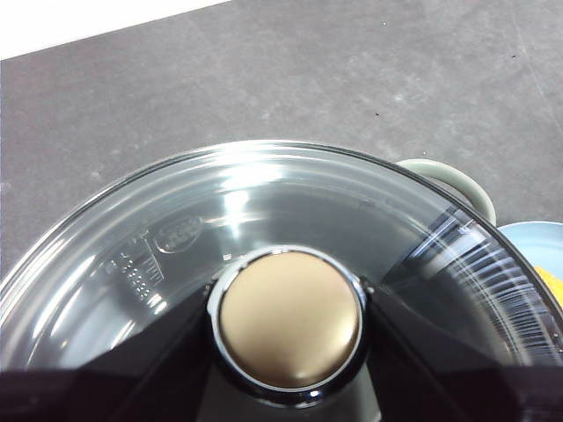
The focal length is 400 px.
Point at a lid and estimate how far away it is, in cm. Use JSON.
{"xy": [147, 246], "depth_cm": 16.7}
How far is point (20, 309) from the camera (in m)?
0.14
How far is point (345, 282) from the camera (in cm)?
10.4
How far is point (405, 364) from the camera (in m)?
0.09
